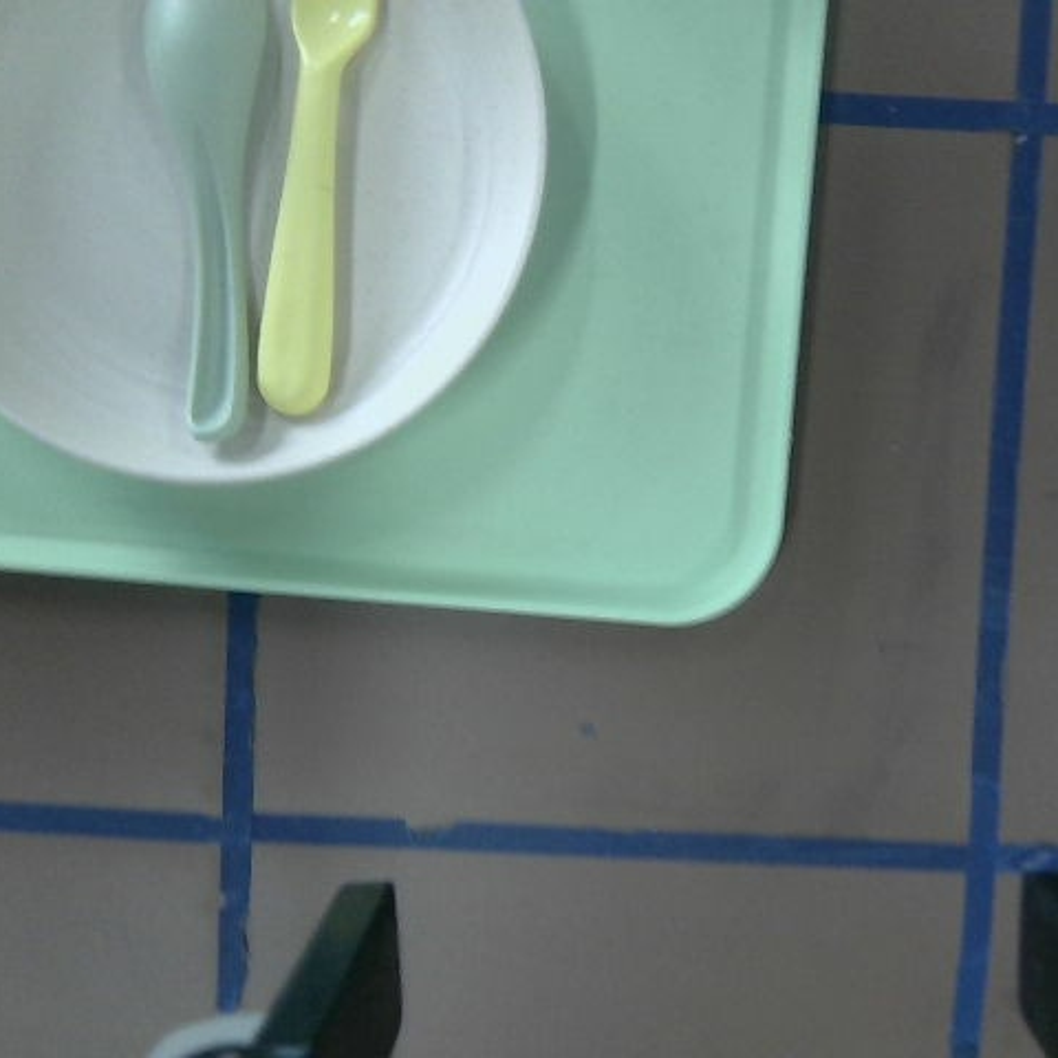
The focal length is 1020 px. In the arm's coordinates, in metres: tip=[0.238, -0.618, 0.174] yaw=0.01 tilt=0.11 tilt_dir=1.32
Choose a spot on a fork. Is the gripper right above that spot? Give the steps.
Fork: pixel (309, 221)
Spot straight below the gripper: (653, 711)
Error right in the picture ≈ -0.101 m
Error up in the picture ≈ 0.153 m
Picture right, in the arm's axes = (cos(yaw), sin(yaw)) = (cos(0.01), sin(0.01)) = (1.000, 0.010)
Picture up, in the arm's axes = (-sin(yaw), cos(yaw)) = (-0.010, 1.000)
Move = error right × picture right + error up × picture up = -0.101 × (1.000, 0.010) + 0.153 × (-0.010, 1.000) = (-0.103, 0.152) m
Goal = tip + move = (0.238, -0.618) + (-0.103, 0.152) = (0.135, -0.466) m
Length of the move = √((-0.103)² + 0.152²) = 0.184 m
Lined up (within 0.02 m)? 0.184 ≥ 0.02, so no
